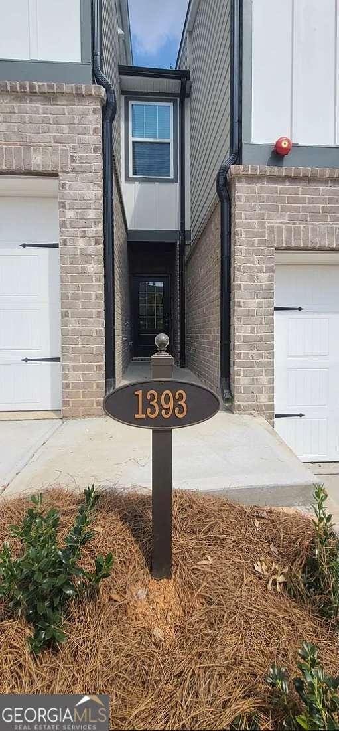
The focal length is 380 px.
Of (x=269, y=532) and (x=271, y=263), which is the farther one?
(x=271, y=263)

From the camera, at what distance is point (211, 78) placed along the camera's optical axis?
5.48 metres

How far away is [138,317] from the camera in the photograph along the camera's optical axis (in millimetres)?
10523

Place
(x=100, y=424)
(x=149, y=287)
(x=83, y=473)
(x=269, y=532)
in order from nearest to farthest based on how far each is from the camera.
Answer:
(x=269, y=532)
(x=83, y=473)
(x=100, y=424)
(x=149, y=287)

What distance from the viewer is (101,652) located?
1386mm

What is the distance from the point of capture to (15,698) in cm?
127

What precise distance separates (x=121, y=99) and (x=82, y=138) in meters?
5.20

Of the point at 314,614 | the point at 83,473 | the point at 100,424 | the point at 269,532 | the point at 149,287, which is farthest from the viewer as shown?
the point at 149,287

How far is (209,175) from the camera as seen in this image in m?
5.66

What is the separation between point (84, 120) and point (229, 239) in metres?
1.88

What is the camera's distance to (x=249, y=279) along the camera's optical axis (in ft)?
13.1

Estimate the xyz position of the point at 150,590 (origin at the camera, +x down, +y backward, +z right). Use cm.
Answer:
(97, -165, -8)

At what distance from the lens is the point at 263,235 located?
3.98 m

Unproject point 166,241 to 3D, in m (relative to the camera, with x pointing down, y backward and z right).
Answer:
(-2.73, -8.42, -0.07)

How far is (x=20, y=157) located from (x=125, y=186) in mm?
4706

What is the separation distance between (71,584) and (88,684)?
12.3 inches

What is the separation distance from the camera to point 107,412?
5.39ft

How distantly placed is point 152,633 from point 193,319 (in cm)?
623

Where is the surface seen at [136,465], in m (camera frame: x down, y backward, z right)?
(0.70, -2.67, -0.23)

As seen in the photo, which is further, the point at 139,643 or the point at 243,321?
the point at 243,321

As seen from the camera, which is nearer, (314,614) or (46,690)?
(46,690)

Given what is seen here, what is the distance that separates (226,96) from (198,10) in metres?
3.99

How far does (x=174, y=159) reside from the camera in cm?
827
